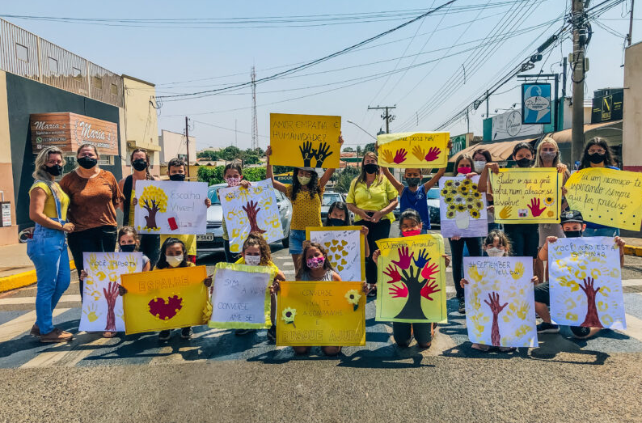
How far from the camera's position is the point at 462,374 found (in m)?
3.97

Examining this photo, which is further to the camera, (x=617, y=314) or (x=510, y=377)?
(x=617, y=314)

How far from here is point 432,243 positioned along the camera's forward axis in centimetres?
472

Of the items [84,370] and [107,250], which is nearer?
[84,370]

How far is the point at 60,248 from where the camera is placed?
16.2ft

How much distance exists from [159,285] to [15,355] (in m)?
1.50

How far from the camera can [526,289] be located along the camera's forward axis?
4.58 meters

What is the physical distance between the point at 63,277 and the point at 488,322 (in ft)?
14.2

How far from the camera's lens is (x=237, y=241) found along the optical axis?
5.67 meters

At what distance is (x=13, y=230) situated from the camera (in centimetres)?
1294

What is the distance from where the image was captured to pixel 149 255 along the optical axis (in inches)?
231

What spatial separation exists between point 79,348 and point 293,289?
2.26 m

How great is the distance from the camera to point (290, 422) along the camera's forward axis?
10.6 ft

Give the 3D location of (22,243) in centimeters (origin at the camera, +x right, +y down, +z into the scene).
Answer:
(-802, 87, 1299)

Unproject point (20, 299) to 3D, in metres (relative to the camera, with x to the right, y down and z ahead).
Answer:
(-4.56, 1.34, 7.35)

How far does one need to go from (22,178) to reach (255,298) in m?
11.8

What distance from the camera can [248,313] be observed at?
4768mm

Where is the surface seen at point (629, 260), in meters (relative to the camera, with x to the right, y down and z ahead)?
(6.32, 1.01, 9.85)

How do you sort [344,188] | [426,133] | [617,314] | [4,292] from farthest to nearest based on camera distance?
[344,188] → [4,292] → [426,133] → [617,314]

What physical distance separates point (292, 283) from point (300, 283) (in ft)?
0.26

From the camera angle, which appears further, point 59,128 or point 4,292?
point 59,128

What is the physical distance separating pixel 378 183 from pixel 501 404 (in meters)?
2.99

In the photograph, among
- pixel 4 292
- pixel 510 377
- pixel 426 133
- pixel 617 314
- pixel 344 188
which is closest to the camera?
pixel 510 377
